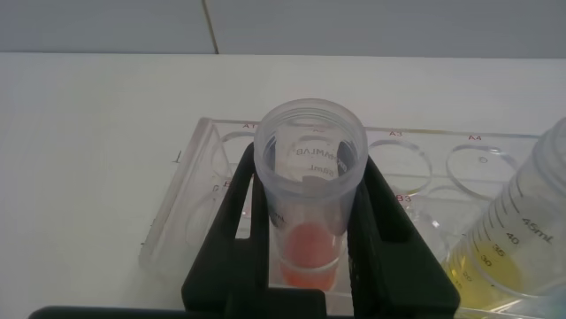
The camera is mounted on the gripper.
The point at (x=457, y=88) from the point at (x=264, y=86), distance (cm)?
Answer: Best guess: 18.5 centimetres.
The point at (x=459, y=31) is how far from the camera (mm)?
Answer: Close to 275 millimetres.
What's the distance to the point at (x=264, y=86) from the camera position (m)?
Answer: That's 0.294 metres.
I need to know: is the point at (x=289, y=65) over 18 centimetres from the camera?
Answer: Yes.
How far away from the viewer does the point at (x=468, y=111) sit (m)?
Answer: 0.250 metres, roughly.
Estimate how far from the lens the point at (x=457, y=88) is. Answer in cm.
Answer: Roughly 26.8 centimetres from the viewpoint.
